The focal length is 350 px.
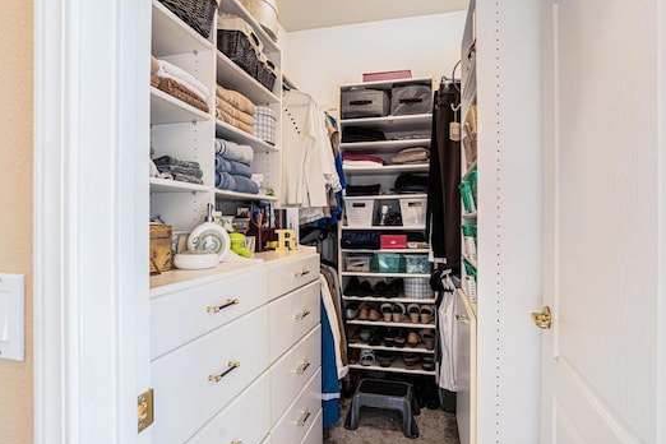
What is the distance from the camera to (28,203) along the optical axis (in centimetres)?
45

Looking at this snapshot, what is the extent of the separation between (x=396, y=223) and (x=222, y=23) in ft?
5.67

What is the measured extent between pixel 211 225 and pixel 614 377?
113 centimetres

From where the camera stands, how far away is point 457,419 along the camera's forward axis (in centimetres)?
202

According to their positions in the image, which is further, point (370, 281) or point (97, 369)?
point (370, 281)

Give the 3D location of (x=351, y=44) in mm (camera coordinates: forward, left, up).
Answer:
(2848, -153, 1440)

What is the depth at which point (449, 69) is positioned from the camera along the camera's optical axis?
8.88 feet

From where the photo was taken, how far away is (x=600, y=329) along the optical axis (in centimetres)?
64

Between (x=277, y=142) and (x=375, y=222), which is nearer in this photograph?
(x=277, y=142)

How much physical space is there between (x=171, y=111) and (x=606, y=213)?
125 cm

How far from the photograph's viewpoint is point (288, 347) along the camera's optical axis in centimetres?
145

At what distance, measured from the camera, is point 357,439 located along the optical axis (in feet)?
6.56

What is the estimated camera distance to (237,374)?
1.07 m

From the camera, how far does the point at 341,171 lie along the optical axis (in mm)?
2460

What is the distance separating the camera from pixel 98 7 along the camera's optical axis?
43 cm

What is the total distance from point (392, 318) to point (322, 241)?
2.58ft

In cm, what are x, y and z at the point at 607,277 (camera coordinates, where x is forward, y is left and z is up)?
(61, -49, -10)

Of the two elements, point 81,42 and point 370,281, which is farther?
point 370,281

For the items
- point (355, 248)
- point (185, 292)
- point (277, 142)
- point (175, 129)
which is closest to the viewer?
point (185, 292)

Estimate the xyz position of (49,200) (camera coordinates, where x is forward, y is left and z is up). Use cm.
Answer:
(42, 33, 2)

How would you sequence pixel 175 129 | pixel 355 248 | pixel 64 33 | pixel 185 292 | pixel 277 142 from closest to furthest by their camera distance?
pixel 64 33
pixel 185 292
pixel 175 129
pixel 277 142
pixel 355 248

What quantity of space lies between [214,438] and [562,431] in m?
0.88

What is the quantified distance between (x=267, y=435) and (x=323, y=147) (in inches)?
58.9
